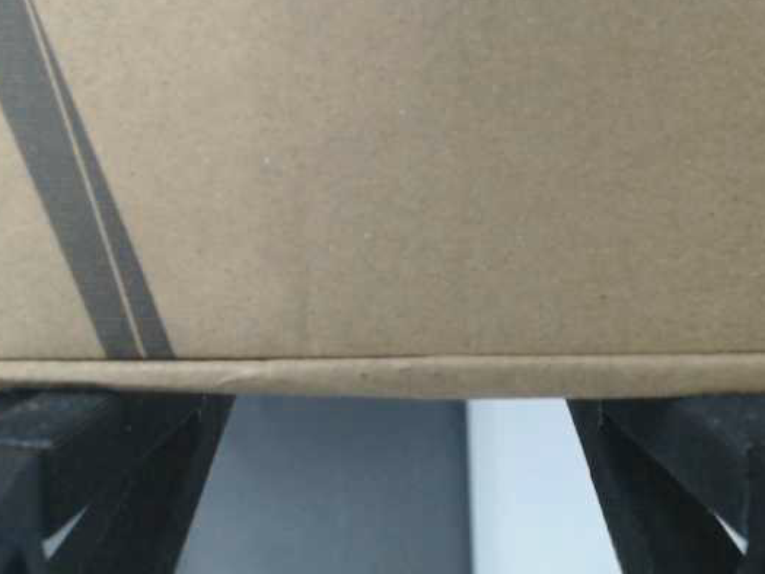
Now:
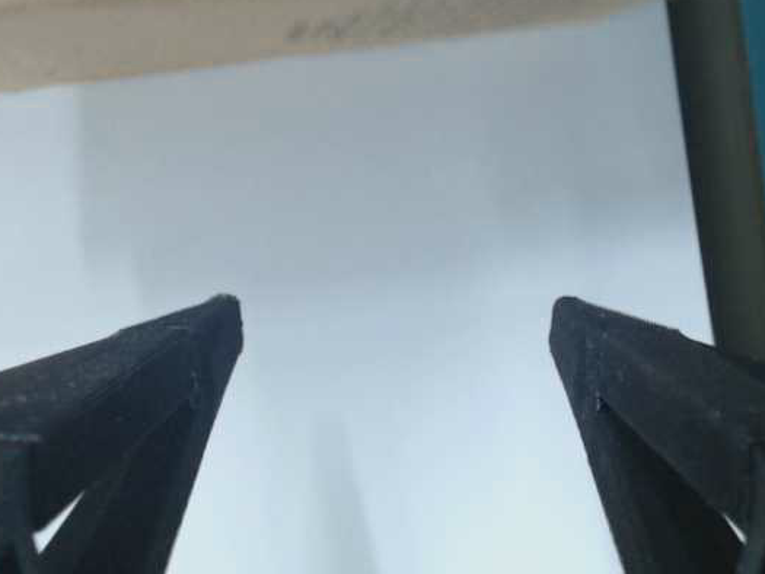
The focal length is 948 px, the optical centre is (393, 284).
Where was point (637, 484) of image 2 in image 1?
on the gripper
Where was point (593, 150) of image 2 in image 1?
out of view
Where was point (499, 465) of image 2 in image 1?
out of view
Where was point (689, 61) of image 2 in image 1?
out of view
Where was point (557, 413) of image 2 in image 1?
out of view
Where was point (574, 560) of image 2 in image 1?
out of view
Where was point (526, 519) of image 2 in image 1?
out of view
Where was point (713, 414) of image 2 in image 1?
on the gripper
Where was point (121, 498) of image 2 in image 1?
on the gripper
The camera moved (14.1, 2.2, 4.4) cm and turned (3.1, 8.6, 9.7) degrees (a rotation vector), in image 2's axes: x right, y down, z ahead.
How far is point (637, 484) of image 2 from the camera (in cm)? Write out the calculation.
Match in image 1: it moves with the camera, so can't triangulate
Depth by eye ≈ 12.5 cm
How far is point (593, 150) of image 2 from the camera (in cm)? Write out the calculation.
Match in image 1: out of view, so can't triangulate
Depth by eye ≈ 24.5 cm
